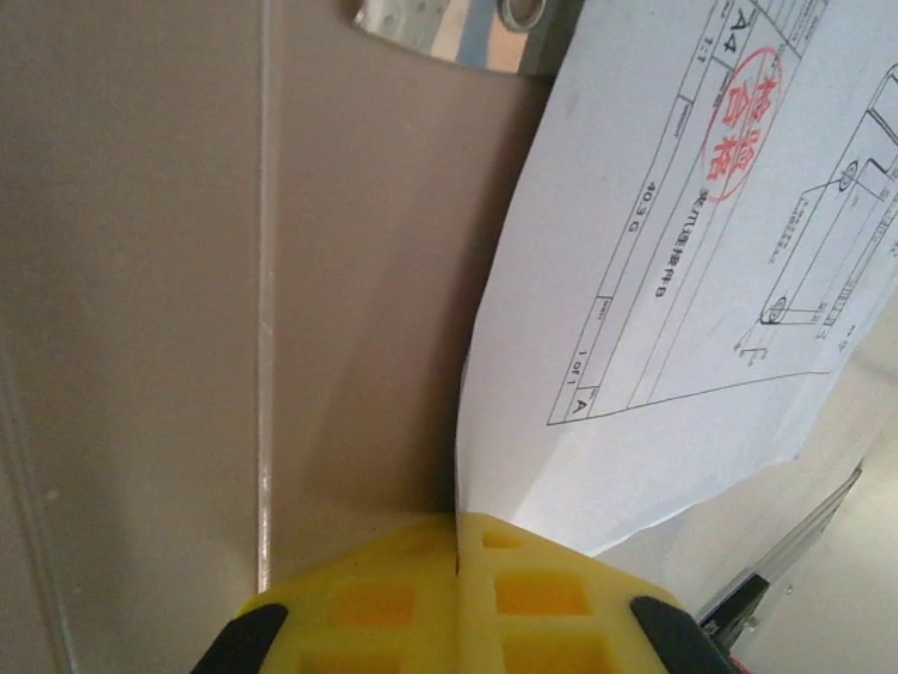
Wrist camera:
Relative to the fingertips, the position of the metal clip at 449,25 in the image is higher.
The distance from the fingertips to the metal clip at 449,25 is 7.7 cm.
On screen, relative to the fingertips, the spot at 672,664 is lower.
